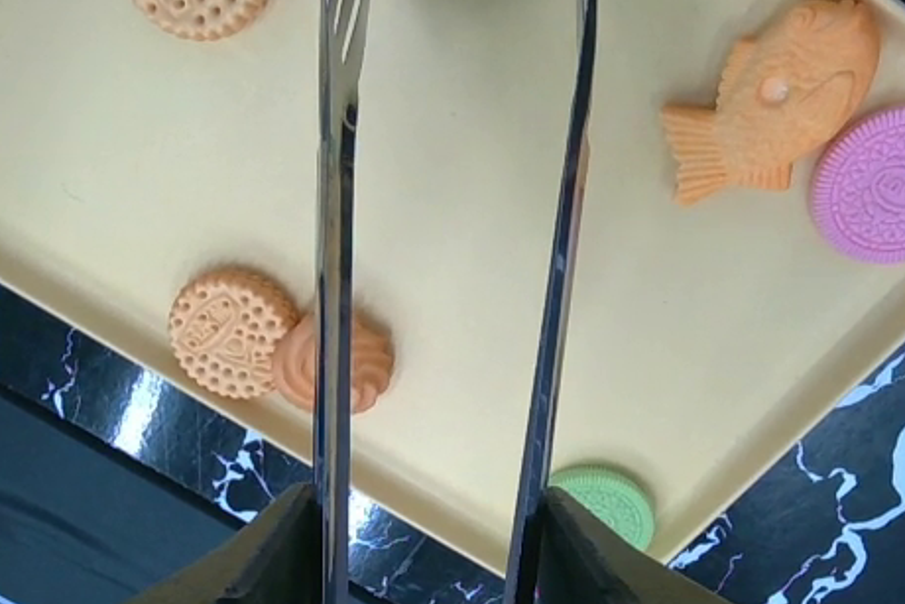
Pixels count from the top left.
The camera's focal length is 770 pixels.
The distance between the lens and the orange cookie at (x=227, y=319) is 270 mm.
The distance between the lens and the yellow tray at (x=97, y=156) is 260 mm.
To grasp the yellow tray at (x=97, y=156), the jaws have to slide left.
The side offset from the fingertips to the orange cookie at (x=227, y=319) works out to 70 mm left.
